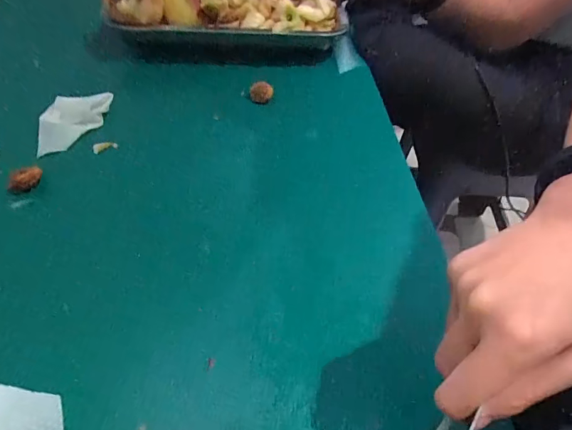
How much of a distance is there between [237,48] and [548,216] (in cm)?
46.1

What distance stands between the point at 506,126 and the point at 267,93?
51.0 centimetres

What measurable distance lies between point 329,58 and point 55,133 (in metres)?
0.378

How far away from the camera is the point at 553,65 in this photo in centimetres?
67.4

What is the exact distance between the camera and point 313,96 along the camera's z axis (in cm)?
51.6

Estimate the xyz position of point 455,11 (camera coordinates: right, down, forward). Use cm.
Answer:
(23.6, -28.3, 57.4)

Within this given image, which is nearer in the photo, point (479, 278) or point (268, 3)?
point (479, 278)

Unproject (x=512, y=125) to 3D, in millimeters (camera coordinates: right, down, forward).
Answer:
(426, -168, 776)

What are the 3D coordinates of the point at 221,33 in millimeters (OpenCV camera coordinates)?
(-85, -239, 545)

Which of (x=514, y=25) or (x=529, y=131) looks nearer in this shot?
(x=514, y=25)

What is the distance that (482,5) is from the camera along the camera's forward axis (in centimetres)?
56.3

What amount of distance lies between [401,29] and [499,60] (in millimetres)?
174

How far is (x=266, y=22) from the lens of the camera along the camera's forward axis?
566 mm

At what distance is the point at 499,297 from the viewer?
0.185 metres

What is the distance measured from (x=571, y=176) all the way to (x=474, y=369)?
13.3 cm

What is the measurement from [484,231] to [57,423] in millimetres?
1371

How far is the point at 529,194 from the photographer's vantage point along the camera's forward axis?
899 mm

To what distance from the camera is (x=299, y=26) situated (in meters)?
0.563

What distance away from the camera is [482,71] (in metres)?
0.679

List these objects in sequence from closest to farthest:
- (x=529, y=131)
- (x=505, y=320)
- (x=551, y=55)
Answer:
1. (x=505, y=320)
2. (x=551, y=55)
3. (x=529, y=131)

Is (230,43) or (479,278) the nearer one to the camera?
(479,278)

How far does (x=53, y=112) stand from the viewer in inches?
18.45

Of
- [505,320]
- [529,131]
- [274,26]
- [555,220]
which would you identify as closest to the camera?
[505,320]
